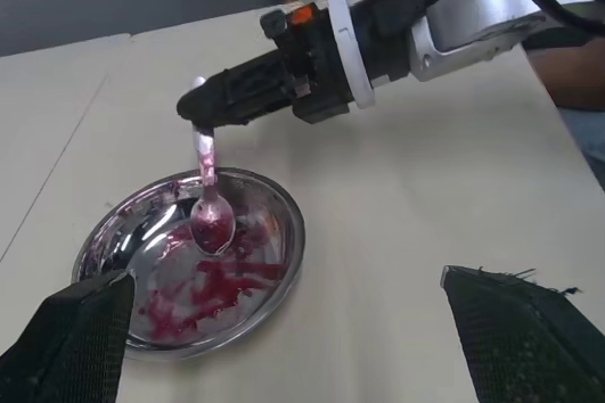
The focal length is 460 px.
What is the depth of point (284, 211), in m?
0.267
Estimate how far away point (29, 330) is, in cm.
6.8
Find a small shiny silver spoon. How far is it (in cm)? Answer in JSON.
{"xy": [210, 200], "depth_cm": 28.6}
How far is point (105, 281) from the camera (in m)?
0.087
